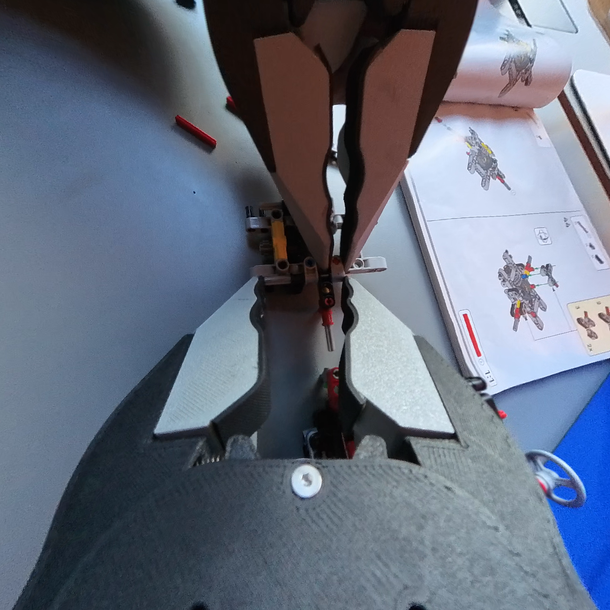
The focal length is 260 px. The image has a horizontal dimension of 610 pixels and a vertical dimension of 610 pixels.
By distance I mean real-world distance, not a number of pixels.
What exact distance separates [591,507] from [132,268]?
0.283m

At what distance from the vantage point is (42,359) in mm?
130

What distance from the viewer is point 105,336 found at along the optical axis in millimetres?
138

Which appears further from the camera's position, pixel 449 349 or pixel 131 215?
pixel 449 349

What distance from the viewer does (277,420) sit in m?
0.146

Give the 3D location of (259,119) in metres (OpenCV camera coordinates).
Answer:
(-0.017, -0.071, 0.098)

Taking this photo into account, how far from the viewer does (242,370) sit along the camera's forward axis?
3.09 inches

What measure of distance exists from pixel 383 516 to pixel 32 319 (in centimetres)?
18.1

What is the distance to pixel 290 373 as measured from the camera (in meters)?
0.154

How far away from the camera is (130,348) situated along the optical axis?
0.140 m

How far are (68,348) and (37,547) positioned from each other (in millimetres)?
86

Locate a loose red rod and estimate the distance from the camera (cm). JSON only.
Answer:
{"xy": [195, 129], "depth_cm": 17.6}

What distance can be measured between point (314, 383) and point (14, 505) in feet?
0.483

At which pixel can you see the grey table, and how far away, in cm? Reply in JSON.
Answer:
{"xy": [99, 231], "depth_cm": 15.1}

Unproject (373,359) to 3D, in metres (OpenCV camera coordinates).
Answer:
(0.022, 0.018, 0.083)

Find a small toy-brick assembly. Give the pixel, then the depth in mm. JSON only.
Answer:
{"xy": [290, 260], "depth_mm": 161}

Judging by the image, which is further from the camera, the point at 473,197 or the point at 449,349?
the point at 473,197

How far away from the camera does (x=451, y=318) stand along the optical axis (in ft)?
0.599

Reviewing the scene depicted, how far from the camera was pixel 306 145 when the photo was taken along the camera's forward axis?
105mm
